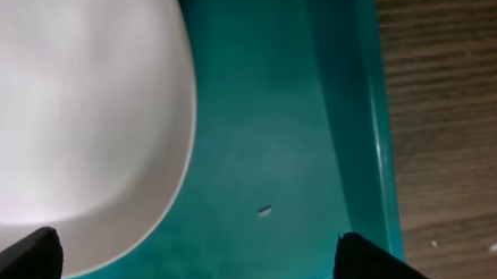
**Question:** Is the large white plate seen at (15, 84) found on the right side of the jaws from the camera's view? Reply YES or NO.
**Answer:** NO

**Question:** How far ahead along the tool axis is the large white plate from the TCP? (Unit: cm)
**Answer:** 4.9

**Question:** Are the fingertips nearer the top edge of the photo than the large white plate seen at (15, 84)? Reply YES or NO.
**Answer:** NO

